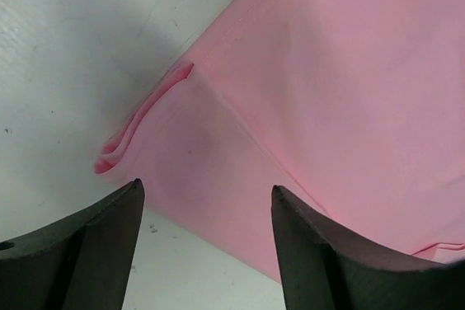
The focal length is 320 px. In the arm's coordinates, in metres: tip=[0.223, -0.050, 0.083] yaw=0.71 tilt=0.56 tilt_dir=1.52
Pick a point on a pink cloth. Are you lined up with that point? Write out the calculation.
Pink cloth: at (333, 87)
Going straight down, the gripper lands at: (167, 130)
Error right in the image ≈ 0.126 m
Error up in the image ≈ 0.015 m
Image right, in the arm's axes = (cos(yaw), sin(yaw)) = (cos(0.71), sin(0.71)) = (0.758, 0.652)
Image up, in the arm's axes = (-sin(yaw), cos(yaw)) = (-0.652, 0.758)
Move = error right · image right + error up · image up = 0.126 · (0.758, 0.652) + 0.015 · (-0.652, 0.758) = (0.086, 0.094) m
New position = tip + move = (0.223, -0.050) + (0.086, 0.094) = (0.309, 0.044) m
Length of the move = √(0.086² + 0.094²) = 0.127 m
Lined up (within 0.02 m)? 0.127 ≥ 0.02, so no
